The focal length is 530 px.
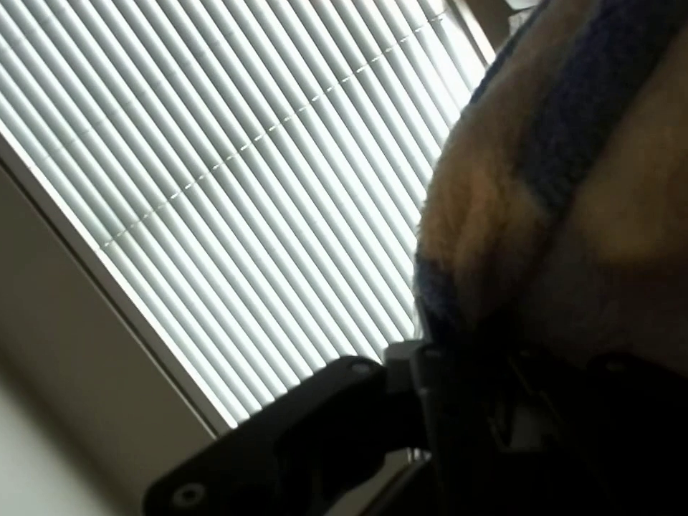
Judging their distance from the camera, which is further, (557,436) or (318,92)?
(318,92)

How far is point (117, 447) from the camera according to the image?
149.7 cm

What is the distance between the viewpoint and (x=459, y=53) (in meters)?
1.318

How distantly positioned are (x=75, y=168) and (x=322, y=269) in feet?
2.180

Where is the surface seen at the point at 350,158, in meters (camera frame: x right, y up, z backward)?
(0.016, 0.258, -1.359)

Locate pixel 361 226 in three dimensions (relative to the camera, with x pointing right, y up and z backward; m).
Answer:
(0.047, 0.085, -1.403)

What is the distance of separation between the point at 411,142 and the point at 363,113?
14.4cm

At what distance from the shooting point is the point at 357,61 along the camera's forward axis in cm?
130.5

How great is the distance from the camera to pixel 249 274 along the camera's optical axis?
141.6 centimetres

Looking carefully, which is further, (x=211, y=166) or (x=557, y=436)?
(x=211, y=166)

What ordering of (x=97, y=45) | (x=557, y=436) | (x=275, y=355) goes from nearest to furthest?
(x=557, y=436) → (x=97, y=45) → (x=275, y=355)

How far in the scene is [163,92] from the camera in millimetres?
1297

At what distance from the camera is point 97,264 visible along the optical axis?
4.488 ft

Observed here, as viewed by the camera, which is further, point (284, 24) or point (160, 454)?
point (160, 454)

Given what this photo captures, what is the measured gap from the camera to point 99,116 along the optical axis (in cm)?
130.3

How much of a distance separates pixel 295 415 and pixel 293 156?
50.65 inches

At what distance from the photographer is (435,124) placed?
53.41 inches

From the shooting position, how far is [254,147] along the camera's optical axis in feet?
4.396

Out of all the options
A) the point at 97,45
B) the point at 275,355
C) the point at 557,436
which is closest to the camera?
the point at 557,436

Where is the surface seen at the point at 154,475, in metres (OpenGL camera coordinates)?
(-0.539, -0.620, -1.513)

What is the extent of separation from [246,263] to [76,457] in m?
0.729

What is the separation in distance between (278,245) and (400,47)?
591 millimetres

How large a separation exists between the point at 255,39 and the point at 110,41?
0.340m
